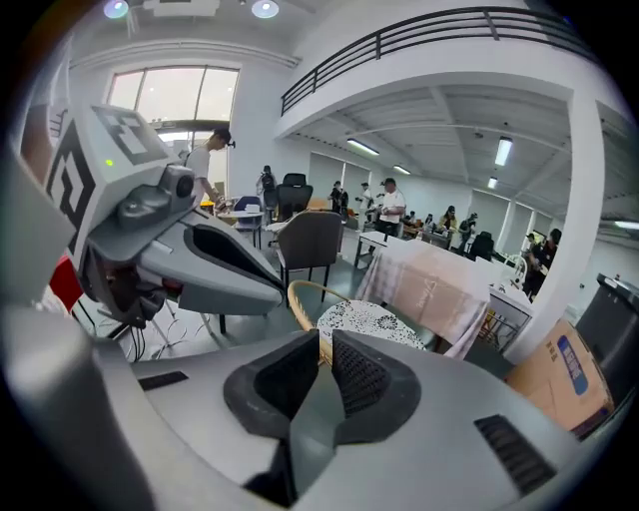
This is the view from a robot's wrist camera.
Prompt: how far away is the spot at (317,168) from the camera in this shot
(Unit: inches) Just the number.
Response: 171.0

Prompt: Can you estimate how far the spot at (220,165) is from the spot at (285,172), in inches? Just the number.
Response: 68.3

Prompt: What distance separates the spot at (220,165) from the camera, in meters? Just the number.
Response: 2.998

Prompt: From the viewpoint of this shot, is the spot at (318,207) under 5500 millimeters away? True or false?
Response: True

